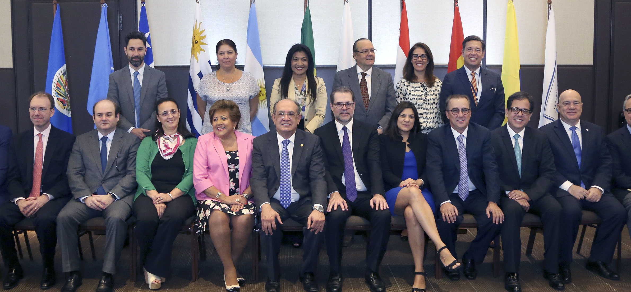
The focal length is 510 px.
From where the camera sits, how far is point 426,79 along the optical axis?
424cm

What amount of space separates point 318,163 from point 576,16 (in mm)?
3902

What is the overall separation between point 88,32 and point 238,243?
331cm

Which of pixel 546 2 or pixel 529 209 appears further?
pixel 546 2

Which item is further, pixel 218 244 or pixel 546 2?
pixel 546 2

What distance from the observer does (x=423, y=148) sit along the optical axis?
3.71 metres

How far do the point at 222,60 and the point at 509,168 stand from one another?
2.39 meters

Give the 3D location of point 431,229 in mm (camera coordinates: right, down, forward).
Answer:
(747, 538, 3298)

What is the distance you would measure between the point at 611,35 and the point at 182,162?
4863 millimetres

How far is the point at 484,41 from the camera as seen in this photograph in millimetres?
5591

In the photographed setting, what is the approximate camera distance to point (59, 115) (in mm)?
5075

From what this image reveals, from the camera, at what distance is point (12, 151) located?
366cm

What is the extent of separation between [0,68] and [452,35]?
483 cm

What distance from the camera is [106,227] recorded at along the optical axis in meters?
3.37

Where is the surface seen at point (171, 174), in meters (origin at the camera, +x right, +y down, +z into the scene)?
(-1.02, 0.20, 3.59)

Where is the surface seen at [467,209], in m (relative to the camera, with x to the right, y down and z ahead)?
(1.06, 0.44, 3.58)

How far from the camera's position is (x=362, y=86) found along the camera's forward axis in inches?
169

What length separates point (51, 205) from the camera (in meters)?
3.47

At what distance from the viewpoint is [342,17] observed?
212 inches

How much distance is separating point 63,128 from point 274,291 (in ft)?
10.2

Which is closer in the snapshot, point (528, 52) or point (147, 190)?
point (147, 190)
